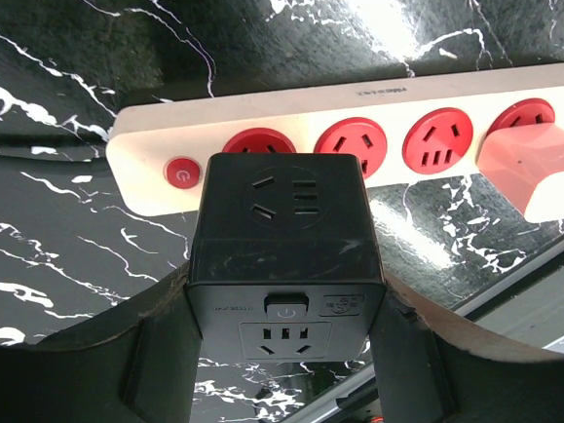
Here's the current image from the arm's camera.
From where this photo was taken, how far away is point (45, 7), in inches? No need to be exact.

6 in.

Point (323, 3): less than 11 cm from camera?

No.

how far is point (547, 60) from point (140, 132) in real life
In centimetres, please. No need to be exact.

21 cm.

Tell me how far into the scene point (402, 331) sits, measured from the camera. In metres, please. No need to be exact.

0.10 m.

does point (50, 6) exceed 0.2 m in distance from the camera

No.

